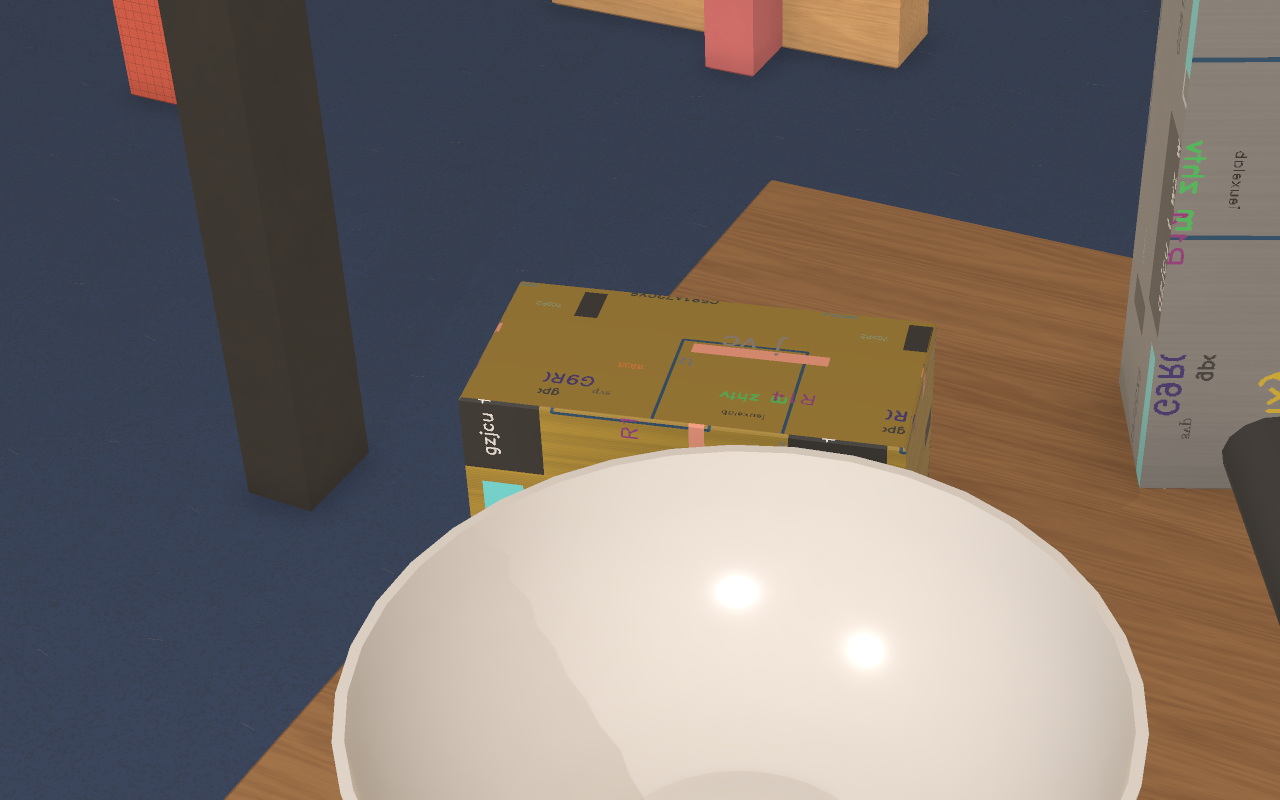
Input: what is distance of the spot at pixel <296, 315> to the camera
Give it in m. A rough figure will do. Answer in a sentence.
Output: The camera sees the spot at pixel <296, 315> at a depth of 1.9m.
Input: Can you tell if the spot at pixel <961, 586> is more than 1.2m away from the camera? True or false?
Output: false
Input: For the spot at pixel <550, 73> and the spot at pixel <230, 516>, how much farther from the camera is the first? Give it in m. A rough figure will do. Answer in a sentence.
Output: From the camera, the spot at pixel <550, 73> is more distant than the spot at pixel <230, 516> by 0.7m.
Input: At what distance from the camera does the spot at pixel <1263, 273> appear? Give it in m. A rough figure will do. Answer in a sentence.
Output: Relative to the camera, the spot at pixel <1263, 273> sits at a depth of 0.6m.
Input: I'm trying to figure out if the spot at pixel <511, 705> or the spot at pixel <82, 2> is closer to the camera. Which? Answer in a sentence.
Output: The nearer to the camera, of the spot at pixel <511, 705> and the spot at pixel <82, 2>, is the spot at pixel <511, 705>.
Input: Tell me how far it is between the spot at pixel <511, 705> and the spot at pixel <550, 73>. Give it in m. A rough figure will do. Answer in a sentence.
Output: The real-world distance between the spot at pixel <511, 705> and the spot at pixel <550, 73> is approximately 2.2m.
